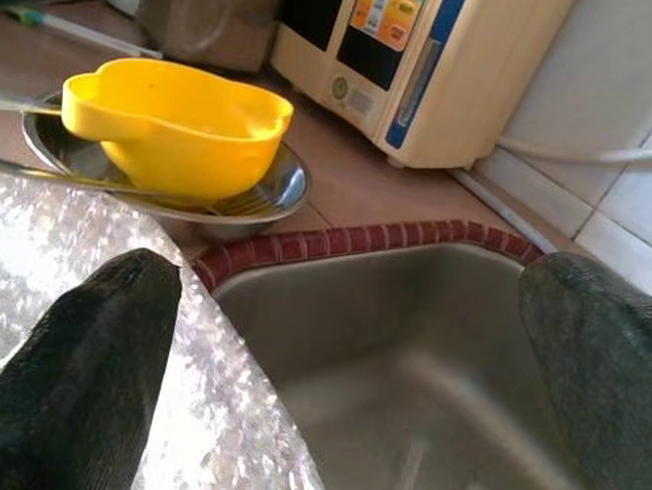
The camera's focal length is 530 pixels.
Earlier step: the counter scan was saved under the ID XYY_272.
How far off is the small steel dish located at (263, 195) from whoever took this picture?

12.9 in or so.

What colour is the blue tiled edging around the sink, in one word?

Red

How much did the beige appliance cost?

I can't tell its price from the photo.

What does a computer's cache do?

It keeps frequently used data close at hand so it can be reached faster.

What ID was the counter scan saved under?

XYY_272

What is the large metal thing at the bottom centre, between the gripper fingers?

a sink basin

